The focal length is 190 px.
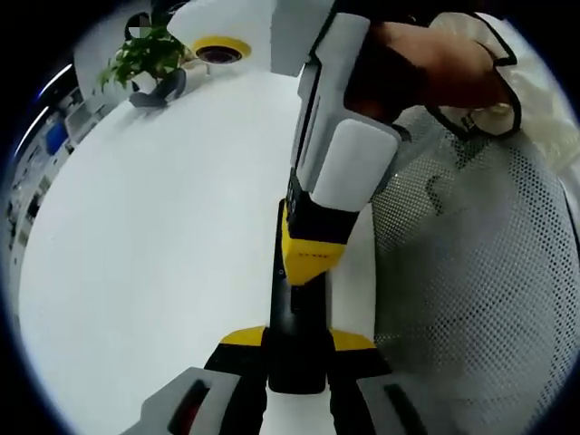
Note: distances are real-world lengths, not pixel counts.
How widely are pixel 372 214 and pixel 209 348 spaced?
185mm

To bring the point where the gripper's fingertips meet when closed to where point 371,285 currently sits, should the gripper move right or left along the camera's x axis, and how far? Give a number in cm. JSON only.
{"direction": "right", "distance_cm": 6.1}

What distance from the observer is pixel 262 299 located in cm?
13.5

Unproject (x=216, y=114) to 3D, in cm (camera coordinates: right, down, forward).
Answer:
(-14.9, -20.9, 27.0)

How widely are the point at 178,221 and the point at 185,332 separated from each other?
0.344 ft

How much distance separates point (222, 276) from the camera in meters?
0.141

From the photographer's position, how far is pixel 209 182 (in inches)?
7.37

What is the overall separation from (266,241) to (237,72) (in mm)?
613

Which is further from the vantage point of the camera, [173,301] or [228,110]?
[228,110]

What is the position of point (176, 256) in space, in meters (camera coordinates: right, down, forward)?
(-0.111, 0.022, 0.145)

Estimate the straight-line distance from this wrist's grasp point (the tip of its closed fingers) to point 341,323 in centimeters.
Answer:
3.8

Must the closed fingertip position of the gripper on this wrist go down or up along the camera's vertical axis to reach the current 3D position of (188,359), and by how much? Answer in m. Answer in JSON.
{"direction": "down", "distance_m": 0.048}

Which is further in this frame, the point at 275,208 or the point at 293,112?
the point at 293,112

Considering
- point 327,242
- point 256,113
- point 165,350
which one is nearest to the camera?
point 327,242

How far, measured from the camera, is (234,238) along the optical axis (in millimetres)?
157

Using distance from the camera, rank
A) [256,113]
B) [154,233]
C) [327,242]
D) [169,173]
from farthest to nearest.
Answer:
[256,113], [169,173], [154,233], [327,242]

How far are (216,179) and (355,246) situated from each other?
0.519 ft

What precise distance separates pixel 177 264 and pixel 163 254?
2.1cm

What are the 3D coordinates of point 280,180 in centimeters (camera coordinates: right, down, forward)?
(-2.0, -5.3, 19.1)

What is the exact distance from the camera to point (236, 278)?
141 mm

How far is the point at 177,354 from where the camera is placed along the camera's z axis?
106mm

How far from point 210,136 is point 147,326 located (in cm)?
25.4

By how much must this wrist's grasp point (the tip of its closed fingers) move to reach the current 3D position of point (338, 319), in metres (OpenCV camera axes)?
(0.031, 0.014, 0.006)

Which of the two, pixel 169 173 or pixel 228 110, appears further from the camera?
pixel 228 110

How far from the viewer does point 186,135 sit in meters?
0.238

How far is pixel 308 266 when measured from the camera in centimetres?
9.3

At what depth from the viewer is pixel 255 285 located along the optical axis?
140 mm
